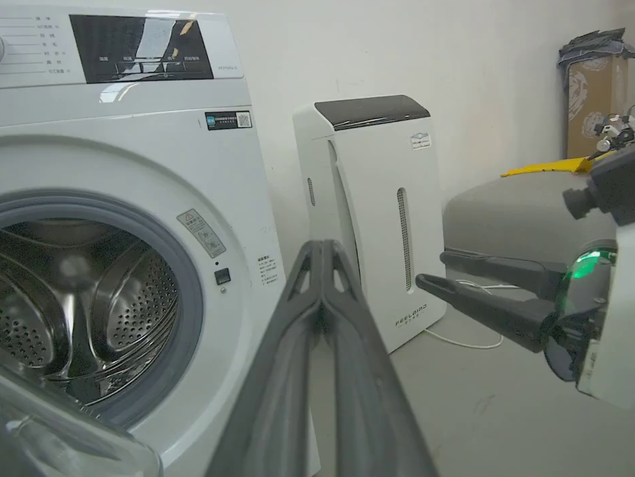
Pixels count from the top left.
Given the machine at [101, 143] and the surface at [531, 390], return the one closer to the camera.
the machine at [101, 143]

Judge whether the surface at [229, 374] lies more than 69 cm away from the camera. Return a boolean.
false

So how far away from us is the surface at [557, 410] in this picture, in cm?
73.0 cm

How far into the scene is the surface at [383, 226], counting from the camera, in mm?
875 mm

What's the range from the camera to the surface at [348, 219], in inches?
33.4 in

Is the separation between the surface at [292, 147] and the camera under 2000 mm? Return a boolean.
true

